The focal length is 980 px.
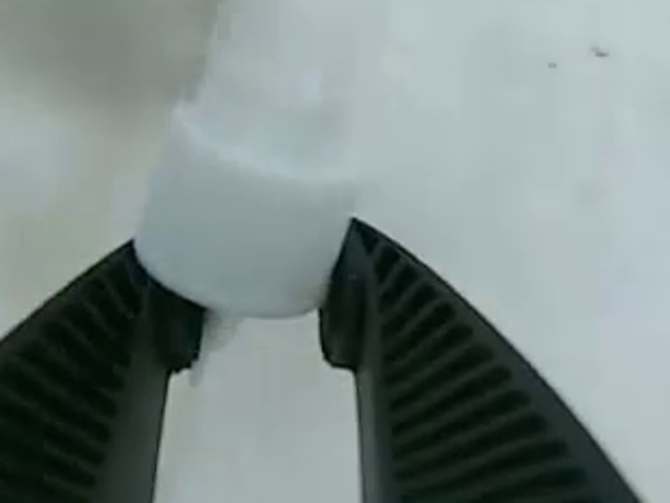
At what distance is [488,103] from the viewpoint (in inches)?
5.46

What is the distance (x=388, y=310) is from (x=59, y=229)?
2.92 inches

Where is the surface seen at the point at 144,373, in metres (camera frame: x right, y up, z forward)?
(-0.022, -0.014, 0.113)

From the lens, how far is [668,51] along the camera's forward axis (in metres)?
0.13

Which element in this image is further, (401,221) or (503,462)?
(401,221)

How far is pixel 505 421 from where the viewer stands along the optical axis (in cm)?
10.0

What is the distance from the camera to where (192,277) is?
0.411 ft

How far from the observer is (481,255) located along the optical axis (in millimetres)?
156

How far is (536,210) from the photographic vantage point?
14.9 centimetres

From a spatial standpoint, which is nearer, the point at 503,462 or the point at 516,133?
the point at 503,462

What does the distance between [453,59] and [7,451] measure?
3.03 inches

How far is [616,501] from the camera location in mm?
91

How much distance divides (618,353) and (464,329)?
0.06 metres

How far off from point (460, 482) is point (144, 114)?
0.267 feet

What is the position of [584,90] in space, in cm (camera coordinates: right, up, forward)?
(3.5, 2.2, 13.6)

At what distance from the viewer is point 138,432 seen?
0.11 m

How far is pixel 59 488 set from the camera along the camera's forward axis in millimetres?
92

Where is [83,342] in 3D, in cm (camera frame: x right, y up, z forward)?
(-2.8, -1.0, 11.0)

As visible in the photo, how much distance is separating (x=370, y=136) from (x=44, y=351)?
0.06 meters

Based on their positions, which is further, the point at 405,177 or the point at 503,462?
the point at 405,177

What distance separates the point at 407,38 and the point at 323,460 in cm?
10.1
